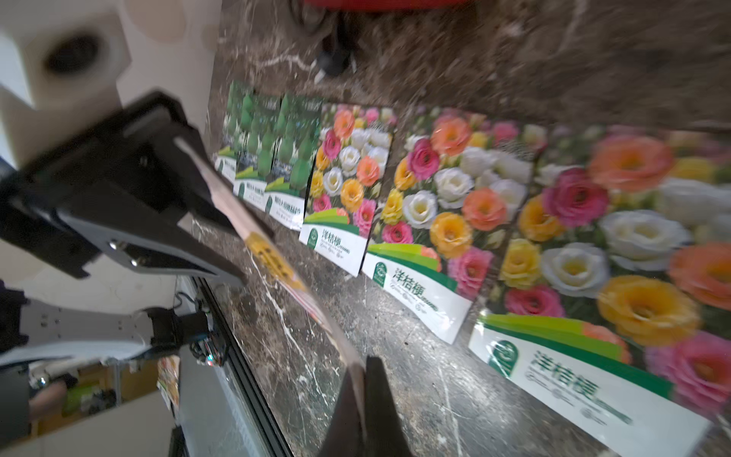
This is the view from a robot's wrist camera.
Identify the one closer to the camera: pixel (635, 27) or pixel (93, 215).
pixel (93, 215)
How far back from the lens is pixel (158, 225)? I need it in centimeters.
12.6
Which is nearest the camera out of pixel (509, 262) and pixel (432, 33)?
pixel (509, 262)
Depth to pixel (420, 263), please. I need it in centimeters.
24.2
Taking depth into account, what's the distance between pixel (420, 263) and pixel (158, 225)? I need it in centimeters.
19.6
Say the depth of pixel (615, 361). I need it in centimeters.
15.6
